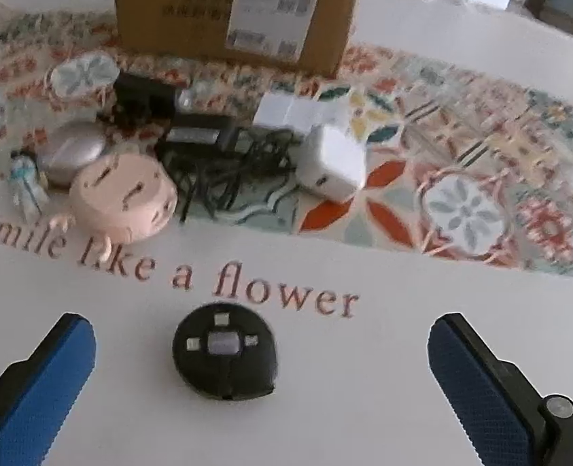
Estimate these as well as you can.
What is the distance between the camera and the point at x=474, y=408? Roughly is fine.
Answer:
Roughly 88 mm.
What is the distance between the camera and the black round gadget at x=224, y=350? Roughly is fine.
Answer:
Roughly 207 mm.
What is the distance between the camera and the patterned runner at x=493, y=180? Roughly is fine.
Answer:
Roughly 349 mm.
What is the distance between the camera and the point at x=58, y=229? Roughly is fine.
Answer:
Roughly 265 mm.
